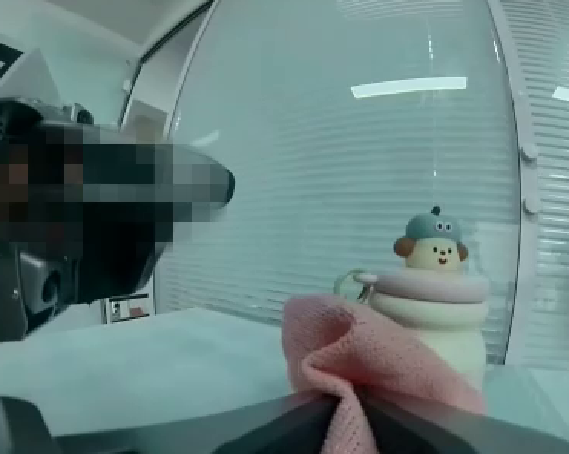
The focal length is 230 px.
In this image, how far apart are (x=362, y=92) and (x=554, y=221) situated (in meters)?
0.457

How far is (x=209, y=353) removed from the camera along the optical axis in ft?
1.150

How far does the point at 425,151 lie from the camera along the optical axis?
0.379m

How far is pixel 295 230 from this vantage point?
20.59 inches

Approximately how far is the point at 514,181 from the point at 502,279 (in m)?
0.175

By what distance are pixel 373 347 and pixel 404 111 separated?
482 millimetres

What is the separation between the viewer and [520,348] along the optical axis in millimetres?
211

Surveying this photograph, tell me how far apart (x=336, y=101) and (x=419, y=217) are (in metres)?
0.492

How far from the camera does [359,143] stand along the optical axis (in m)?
0.461

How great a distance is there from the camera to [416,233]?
10.5 cm

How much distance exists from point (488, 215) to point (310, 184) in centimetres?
36.1

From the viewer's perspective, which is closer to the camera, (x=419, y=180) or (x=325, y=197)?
(x=419, y=180)

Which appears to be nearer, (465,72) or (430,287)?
(430,287)

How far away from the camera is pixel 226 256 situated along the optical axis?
64.4 cm

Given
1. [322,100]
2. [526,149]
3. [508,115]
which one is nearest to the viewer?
[526,149]

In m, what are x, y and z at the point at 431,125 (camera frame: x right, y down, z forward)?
(0.265, -0.210, 0.377)

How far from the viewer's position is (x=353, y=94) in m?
0.486

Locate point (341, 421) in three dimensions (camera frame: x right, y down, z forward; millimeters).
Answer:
(19, 81, 73)

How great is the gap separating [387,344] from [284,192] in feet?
1.616

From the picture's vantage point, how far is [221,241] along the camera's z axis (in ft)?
2.168

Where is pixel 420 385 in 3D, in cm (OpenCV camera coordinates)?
(5.5, 6.7, 7.0)

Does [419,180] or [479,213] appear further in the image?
[419,180]

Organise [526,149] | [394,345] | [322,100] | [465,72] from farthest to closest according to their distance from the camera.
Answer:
[322,100] → [465,72] → [526,149] → [394,345]
